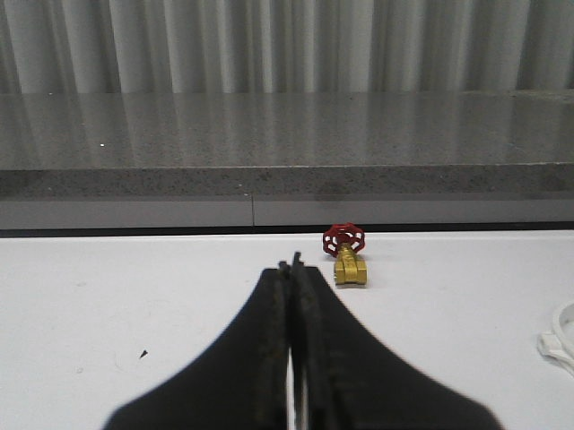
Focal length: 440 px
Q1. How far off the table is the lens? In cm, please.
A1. 27.1

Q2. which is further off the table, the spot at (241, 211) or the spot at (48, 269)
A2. spot at (241, 211)

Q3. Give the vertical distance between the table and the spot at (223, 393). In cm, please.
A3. 22.1

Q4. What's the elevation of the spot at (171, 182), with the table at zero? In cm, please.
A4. 7.8

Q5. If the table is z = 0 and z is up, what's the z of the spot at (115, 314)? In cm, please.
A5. 0.0

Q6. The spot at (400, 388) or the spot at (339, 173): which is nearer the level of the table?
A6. spot at (339, 173)

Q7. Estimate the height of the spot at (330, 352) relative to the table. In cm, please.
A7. 21.7

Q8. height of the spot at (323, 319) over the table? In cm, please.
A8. 21.4

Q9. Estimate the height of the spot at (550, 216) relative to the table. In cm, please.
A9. 1.8

